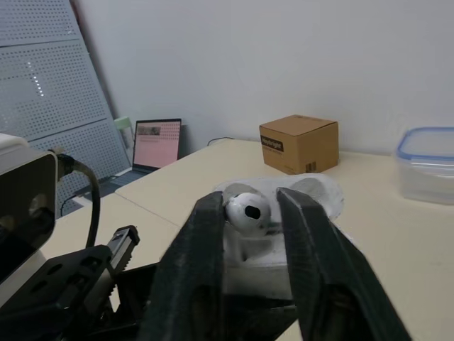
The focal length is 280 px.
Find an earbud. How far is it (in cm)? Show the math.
Location: (248, 209)
Endpoints: (248, 192), (248, 236)
Span in the image = 236 − 192 = 44 px
Physical span ≈ 1.4 cm
Depth = focal length × physical span / span in the image = 280 × 1.4 / 44 = 8.9 cm
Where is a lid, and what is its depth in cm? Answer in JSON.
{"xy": [295, 124], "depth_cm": 64.6}
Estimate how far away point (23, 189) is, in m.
0.102
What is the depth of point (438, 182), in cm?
42.6
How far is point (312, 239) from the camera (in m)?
0.066
